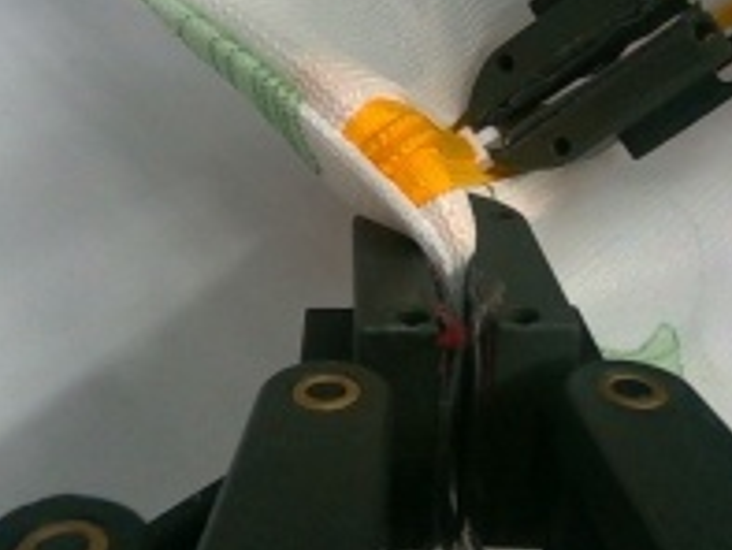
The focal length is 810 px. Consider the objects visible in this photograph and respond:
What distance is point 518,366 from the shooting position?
81mm

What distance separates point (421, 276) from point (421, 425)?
18mm

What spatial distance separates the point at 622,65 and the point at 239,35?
0.071 m

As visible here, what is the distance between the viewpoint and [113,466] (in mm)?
114

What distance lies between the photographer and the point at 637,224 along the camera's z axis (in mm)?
172

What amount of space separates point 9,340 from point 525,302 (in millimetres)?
72

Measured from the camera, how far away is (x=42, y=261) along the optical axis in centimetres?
11.8

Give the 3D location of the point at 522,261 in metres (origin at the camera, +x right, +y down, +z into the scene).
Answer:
(0.018, -0.002, 0.096)

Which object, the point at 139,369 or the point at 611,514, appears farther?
the point at 139,369

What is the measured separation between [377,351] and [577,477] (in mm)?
24

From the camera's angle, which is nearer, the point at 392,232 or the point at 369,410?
the point at 369,410

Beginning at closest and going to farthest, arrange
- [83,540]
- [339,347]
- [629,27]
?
1. [83,540]
2. [339,347]
3. [629,27]

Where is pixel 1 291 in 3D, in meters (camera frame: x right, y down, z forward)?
(-0.052, 0.002, 0.114)

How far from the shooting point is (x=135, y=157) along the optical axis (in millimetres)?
131

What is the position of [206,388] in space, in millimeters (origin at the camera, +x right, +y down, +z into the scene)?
(-24, 17, 124)

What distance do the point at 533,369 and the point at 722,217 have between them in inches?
4.66

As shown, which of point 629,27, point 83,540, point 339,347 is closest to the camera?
point 83,540

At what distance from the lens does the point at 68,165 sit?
0.126m

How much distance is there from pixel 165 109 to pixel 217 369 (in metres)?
0.041

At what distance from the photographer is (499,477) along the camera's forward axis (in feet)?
0.274

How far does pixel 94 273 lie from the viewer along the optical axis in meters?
0.121

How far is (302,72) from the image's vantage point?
11.0 cm
